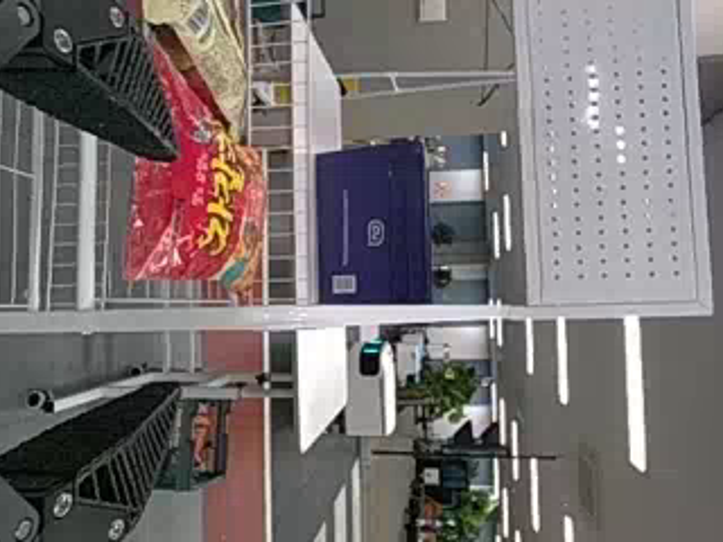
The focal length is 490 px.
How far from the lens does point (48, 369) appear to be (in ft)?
4.825

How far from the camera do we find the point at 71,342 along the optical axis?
156.9 cm

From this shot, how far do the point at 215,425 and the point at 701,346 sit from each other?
2.762 m

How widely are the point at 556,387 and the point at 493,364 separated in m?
4.465

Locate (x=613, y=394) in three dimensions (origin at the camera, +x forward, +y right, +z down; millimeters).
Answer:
(4380, 2279, 1114)

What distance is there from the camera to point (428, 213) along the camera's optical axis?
1387mm

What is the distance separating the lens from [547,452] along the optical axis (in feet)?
22.160

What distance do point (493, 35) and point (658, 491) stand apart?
3.347 meters

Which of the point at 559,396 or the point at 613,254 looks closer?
the point at 613,254

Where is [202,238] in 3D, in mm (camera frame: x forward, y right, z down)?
(423, -136, -28)

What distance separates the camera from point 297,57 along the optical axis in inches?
49.72

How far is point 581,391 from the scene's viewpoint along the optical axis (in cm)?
536.9

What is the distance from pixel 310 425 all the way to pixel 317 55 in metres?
1.103

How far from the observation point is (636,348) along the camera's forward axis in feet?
12.368

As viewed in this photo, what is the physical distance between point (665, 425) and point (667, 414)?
3.67 inches

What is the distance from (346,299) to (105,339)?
90.9 cm

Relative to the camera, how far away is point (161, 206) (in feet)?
1.255

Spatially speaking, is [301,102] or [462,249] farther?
[462,249]

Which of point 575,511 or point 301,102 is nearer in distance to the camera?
point 301,102

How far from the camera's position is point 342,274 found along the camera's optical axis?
1435 mm

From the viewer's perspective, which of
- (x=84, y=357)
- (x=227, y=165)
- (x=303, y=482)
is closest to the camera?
(x=227, y=165)

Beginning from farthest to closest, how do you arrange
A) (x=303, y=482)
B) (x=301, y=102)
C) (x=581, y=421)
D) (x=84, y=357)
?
(x=581, y=421)
(x=303, y=482)
(x=84, y=357)
(x=301, y=102)

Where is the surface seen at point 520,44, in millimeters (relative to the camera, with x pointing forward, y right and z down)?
(570, 188, -267)
